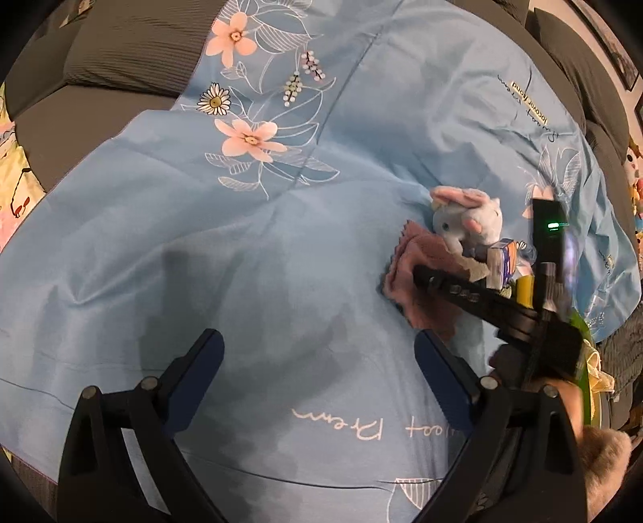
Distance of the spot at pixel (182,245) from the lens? 165 mm or so.
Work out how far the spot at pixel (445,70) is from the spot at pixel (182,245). Close to 398 mm.
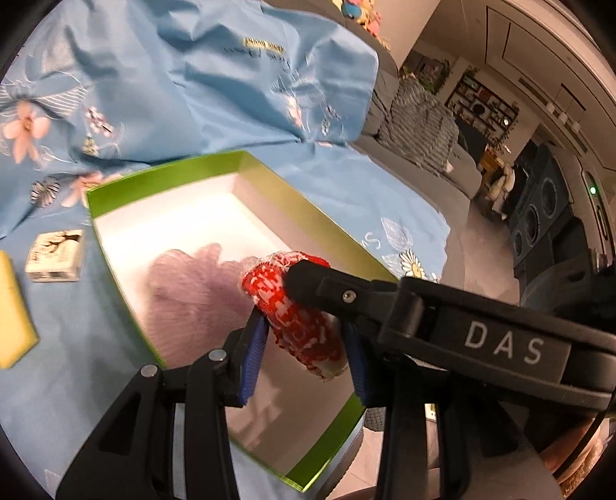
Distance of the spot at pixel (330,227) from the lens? 247 mm or so.
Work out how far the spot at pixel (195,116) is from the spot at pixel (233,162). Close to 168 mm.
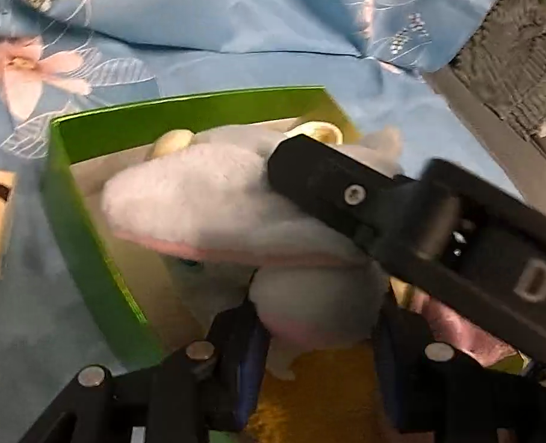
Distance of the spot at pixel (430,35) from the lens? 526 mm or so.
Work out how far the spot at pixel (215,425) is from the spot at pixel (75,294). Close to 136 mm.
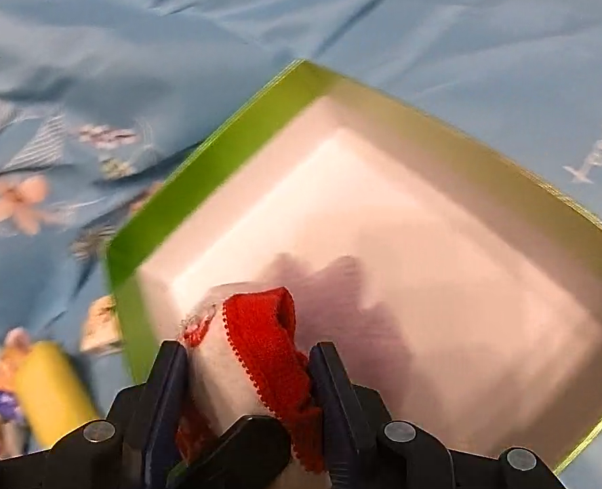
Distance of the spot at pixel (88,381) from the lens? 339 mm or so.
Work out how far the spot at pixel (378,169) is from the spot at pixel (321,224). Close to 55 mm.
